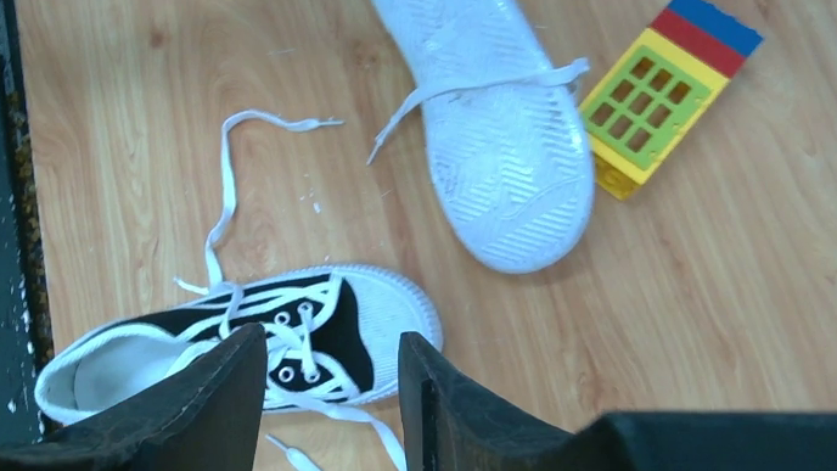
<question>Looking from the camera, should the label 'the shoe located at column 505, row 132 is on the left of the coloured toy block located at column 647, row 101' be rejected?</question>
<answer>no</answer>
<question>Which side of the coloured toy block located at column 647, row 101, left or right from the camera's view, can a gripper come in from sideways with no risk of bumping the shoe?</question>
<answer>right</answer>
